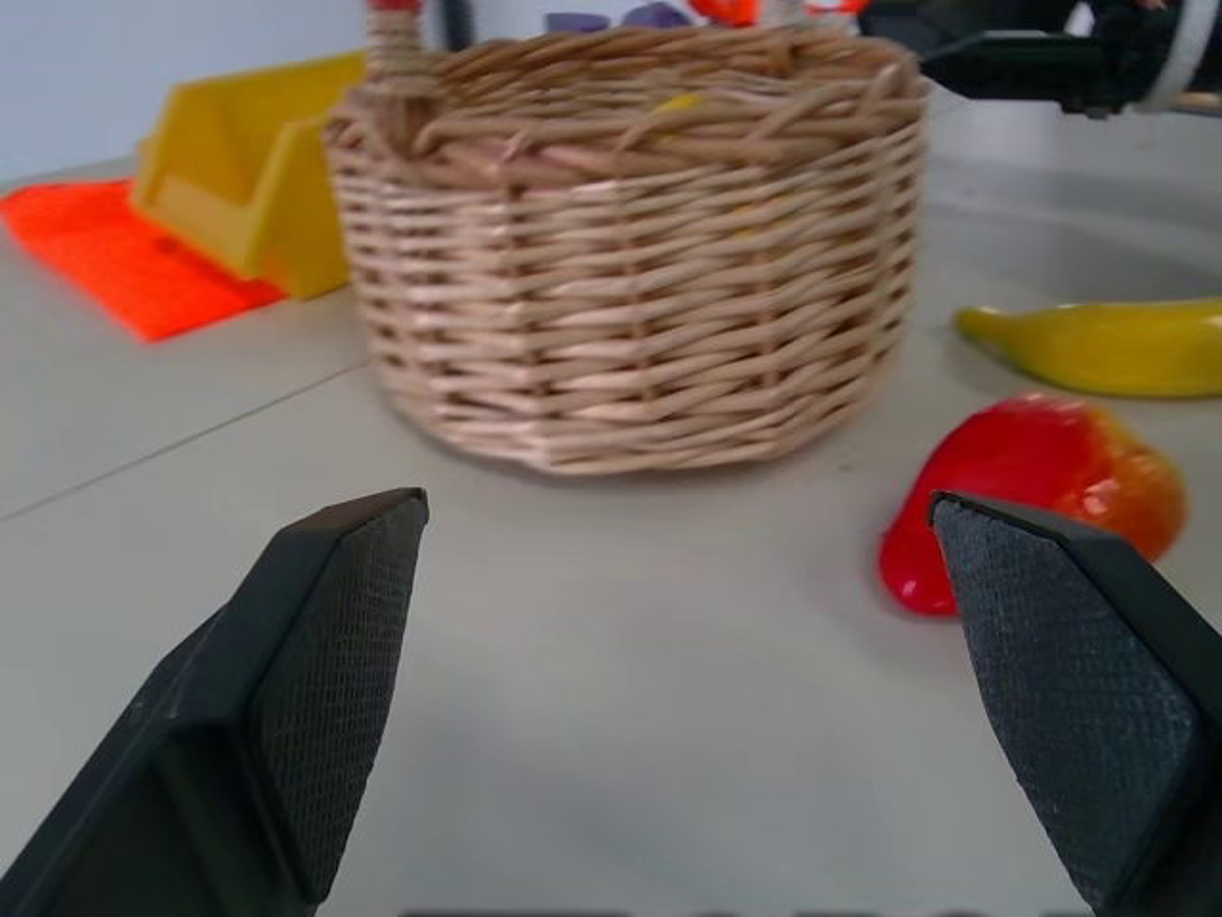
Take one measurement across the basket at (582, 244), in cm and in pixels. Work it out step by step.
Physical span ≈ 17.6 cm
Endpoints: (342, 229), (911, 265)
Apparent span = √((911 - 342)² + (265 - 229)²) = 570 px
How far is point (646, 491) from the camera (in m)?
0.242
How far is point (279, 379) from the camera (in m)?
0.303
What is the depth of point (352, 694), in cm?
7.6
